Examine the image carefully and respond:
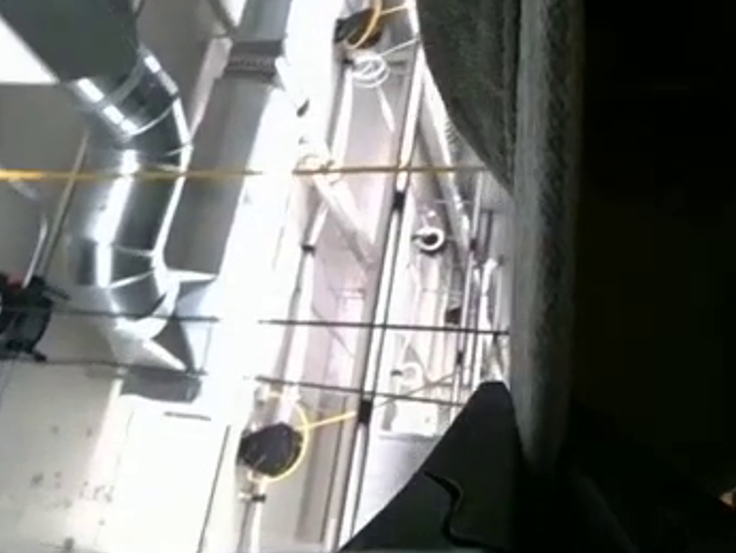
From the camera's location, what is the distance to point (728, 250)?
0.13 m

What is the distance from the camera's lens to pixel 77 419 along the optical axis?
2500mm

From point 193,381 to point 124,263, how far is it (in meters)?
0.54

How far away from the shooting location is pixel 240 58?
3260 mm

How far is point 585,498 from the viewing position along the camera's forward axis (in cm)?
7.0

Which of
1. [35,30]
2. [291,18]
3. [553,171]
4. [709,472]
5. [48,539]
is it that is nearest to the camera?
[553,171]

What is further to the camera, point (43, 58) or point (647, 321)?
point (43, 58)

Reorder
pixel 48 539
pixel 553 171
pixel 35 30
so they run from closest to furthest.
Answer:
1. pixel 553 171
2. pixel 35 30
3. pixel 48 539

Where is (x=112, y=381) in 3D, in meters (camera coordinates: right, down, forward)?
(-0.911, 0.378, 2.615)

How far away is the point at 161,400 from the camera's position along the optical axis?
8.661ft

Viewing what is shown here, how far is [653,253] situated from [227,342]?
8.490 ft

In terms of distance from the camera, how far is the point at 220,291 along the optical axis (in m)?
2.63

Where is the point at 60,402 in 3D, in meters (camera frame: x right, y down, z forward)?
(-1.020, 0.424, 2.450)

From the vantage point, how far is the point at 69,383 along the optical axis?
8.141ft

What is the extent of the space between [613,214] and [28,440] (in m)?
2.55

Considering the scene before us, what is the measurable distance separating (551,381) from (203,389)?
266.4 cm

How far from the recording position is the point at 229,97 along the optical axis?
3.17 meters

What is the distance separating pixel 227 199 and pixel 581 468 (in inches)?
108.27

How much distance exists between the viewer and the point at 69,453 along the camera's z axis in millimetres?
2473

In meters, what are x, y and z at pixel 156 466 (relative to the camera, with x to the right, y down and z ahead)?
(-0.775, 0.708, 2.672)

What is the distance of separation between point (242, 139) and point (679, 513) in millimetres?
3118

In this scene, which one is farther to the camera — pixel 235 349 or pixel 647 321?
pixel 235 349

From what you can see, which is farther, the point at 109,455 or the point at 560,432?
the point at 109,455
